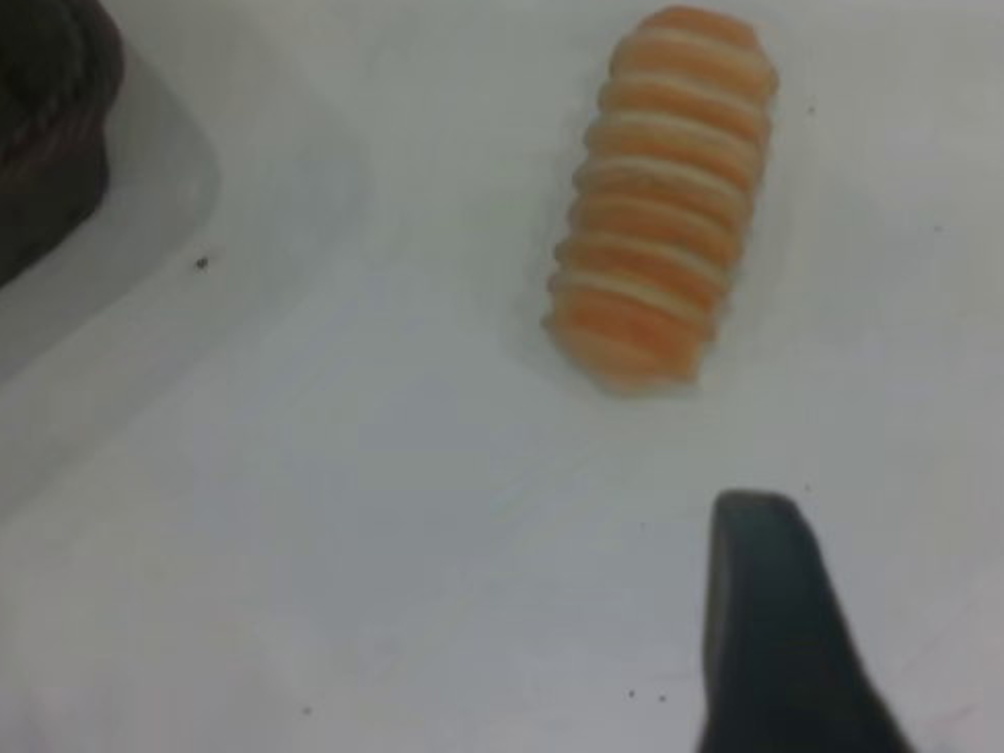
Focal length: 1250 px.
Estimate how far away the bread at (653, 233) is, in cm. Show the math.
Actual size ≈ 14.2 cm
Edge pixels: (615, 388), (709, 13)
Apparent size = √((709 − 615)² + (388 − 13)²) = 387 px
Distance = focal length × actual size / apparent size = 1250 × 14.2 / 387 = 45.9 cm
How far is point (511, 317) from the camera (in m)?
0.455
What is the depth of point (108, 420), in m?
0.459
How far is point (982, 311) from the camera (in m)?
0.432
